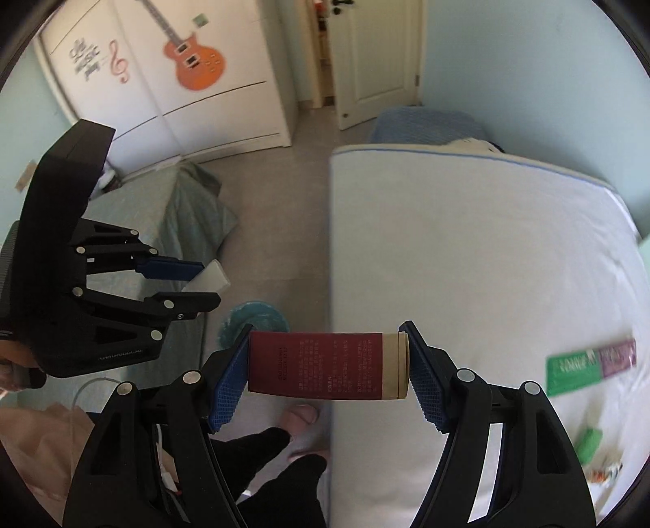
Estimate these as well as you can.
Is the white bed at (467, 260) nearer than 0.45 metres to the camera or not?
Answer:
Yes
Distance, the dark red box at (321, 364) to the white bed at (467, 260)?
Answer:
Approx. 19.3 centimetres
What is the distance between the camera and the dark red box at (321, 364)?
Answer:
Approx. 9.3 centimetres
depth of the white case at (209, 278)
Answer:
Approx. 18.7 centimetres
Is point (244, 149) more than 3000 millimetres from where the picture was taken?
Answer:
No
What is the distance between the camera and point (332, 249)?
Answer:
Approx. 23.8 centimetres
